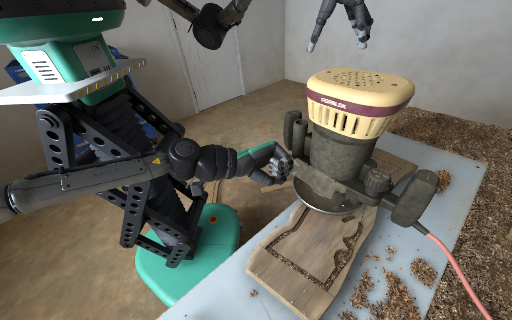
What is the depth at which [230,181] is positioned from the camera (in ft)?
5.456

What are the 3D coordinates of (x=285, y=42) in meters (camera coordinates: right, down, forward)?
(0.496, -1.977, 3.275)

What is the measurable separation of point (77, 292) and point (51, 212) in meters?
0.860

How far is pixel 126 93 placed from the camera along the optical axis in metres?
0.566

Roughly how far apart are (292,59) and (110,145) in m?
3.457

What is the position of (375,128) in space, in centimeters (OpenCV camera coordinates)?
(17.4, -4.6, 28.4)

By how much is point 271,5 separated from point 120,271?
3500 millimetres

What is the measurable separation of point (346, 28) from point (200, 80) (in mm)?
2008

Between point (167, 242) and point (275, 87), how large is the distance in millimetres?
3053

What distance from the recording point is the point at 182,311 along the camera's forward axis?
329 millimetres

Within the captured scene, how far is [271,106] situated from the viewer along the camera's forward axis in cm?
275.7

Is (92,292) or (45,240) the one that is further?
(45,240)

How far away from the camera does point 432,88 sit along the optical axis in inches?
83.95

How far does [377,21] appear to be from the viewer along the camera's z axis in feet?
7.294

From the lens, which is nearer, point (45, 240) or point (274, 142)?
point (274, 142)

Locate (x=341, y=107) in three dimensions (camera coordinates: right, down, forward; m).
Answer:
(0.128, -0.078, 0.291)

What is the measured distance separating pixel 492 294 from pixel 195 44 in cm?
287.2

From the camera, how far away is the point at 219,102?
2.965m

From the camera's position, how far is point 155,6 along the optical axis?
1984 millimetres

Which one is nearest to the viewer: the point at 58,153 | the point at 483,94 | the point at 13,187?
the point at 13,187

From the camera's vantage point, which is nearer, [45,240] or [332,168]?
[332,168]

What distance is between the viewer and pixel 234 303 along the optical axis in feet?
1.088

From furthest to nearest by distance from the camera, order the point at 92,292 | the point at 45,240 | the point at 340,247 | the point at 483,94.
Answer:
the point at 483,94
the point at 45,240
the point at 92,292
the point at 340,247
